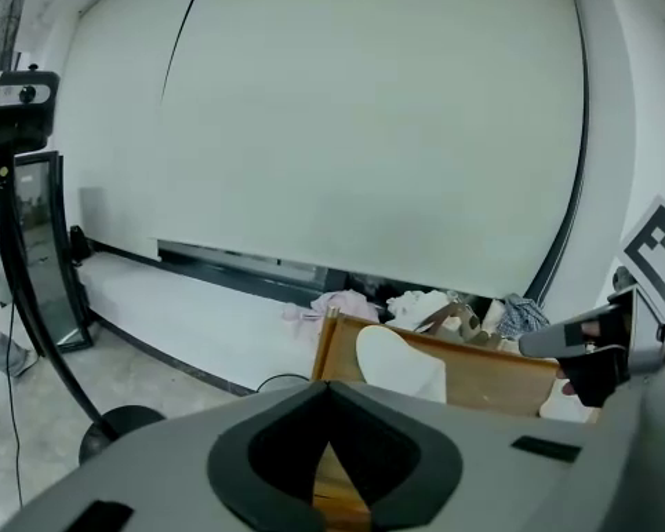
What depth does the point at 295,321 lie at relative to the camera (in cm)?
66.0

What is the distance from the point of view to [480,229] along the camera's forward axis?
66.6 cm

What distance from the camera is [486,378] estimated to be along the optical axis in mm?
288

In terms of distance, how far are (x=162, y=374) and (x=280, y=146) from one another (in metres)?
1.161

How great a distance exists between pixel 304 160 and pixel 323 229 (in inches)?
9.26

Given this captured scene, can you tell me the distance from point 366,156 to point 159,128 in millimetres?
817

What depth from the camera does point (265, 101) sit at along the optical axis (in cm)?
56.8

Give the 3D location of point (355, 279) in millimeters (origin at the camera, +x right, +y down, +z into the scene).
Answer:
(112, 64, 1014)

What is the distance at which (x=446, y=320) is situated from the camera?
60.7cm

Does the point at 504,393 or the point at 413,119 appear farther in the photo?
the point at 413,119

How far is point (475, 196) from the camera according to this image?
24.68 inches

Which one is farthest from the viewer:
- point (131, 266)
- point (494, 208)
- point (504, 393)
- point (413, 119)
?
point (131, 266)

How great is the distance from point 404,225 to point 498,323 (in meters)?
0.552

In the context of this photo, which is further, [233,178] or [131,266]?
[131,266]

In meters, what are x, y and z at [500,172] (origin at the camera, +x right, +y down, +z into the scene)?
(0.577, -0.330, 0.586)

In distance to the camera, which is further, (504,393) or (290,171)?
(290,171)

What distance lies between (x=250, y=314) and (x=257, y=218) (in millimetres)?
398

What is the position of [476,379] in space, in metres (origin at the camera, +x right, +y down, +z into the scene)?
(0.247, 0.188, 0.283)

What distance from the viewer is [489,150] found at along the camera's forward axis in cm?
56.6

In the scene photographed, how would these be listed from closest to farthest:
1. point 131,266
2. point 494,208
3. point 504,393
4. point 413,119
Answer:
point 504,393
point 413,119
point 494,208
point 131,266

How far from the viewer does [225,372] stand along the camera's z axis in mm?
776

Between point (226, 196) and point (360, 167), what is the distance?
0.473 metres

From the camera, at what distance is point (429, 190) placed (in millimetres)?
637
